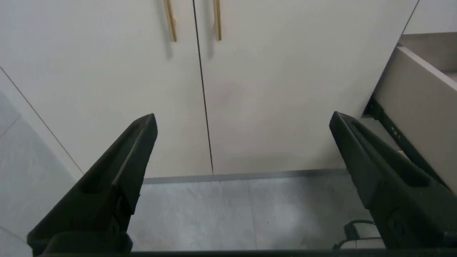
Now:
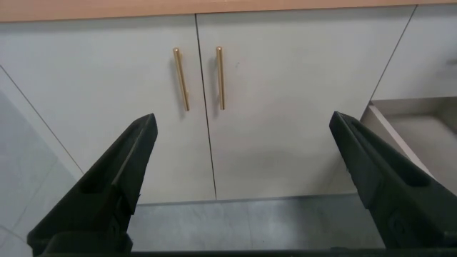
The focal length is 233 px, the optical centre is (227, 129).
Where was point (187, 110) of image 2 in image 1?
[174, 40]
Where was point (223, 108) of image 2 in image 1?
[219, 39]
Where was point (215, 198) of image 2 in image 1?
[212, 173]
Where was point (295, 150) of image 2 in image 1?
[306, 107]
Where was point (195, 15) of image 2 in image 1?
out of view
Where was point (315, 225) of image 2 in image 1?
[326, 205]
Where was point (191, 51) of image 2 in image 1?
out of view
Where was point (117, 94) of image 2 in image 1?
[86, 19]
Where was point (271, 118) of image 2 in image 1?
[278, 60]
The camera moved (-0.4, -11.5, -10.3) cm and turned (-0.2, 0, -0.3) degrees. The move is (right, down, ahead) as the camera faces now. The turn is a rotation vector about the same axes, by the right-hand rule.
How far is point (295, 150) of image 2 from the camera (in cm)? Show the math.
In image 1: (306, 107)
Lens distortion: small
Without the rotation = (306, 107) rotated by (0.2, 0, 0.3) degrees = (306, 107)
Shift in y = 107 - 150 = -43 px
Pixels from centre = 107 - 129 = -22 px
Depth = (focal length * move down - pixels from centre * move ahead) / shift = (233 * (-11.5) - (-22) * (-10.3)) / (-43) = (-2679.5 - 226.6) / (-43) = -2906.1 / (-43) = 67.6 cm
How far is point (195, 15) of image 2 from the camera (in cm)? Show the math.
In image 1: out of view, so can't triangulate
Depth ≈ 39.3 cm
